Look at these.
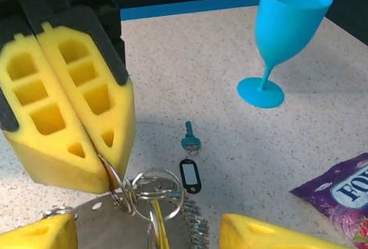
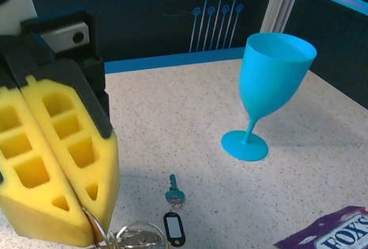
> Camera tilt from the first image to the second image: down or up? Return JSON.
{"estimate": "up"}
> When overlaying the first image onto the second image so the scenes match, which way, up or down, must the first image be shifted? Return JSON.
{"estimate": "down"}
